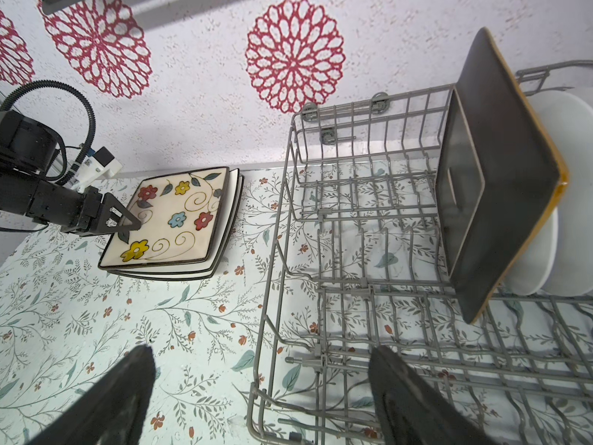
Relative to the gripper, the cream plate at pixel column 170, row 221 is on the left.
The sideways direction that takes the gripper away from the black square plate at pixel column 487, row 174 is left.
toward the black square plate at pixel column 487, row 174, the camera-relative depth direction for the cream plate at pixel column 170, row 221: closer
